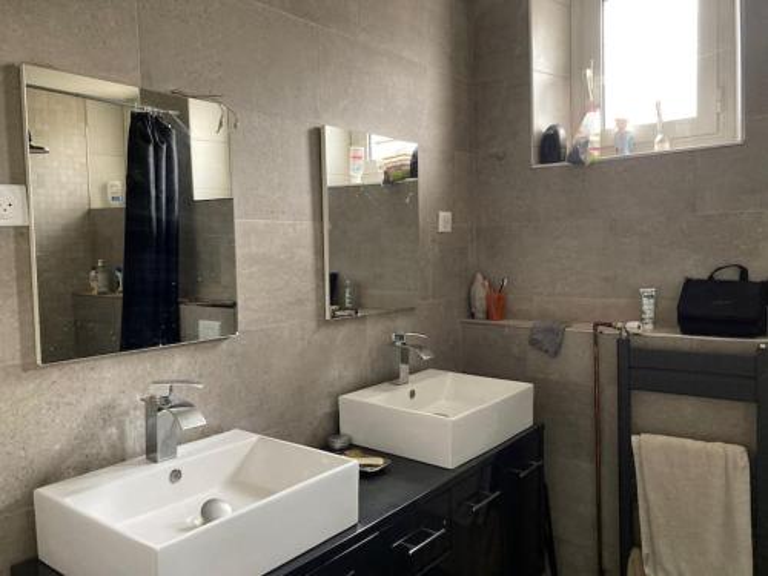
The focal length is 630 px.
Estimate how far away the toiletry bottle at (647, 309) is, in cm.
233.6
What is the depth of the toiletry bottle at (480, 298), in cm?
277.1
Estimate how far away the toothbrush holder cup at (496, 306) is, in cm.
274.0
